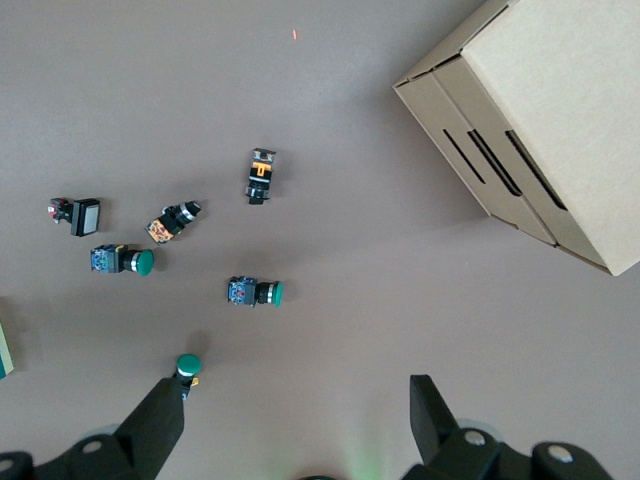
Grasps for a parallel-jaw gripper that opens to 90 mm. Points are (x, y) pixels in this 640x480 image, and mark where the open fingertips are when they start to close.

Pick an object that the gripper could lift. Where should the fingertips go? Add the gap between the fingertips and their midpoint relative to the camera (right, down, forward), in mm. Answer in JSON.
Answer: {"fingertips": [[83, 243], [85, 185]], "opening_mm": 87, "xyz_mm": [-341, -38, 549]}

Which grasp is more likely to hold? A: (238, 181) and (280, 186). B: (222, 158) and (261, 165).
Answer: A

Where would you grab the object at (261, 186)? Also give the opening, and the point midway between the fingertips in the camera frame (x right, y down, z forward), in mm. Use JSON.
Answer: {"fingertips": [[244, 172], [278, 181]], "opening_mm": 49, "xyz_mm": [-85, -91, 544]}

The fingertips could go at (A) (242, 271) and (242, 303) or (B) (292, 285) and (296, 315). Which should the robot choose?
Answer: A

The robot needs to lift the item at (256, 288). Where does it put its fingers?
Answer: [[249, 309], [262, 270]]

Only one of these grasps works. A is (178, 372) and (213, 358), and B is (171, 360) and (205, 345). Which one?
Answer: A

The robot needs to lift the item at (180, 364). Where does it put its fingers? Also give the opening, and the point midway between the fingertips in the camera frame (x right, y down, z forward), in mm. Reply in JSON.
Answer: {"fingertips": [[174, 368], [210, 361]], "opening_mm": 60, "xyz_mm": [-210, 200, 624]}

